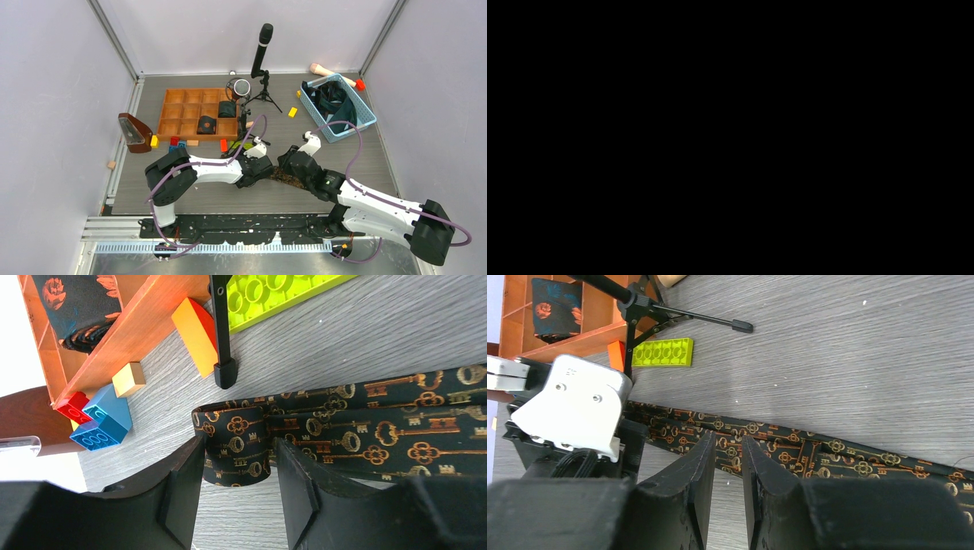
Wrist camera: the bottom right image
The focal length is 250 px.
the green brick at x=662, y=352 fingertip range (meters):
0.198
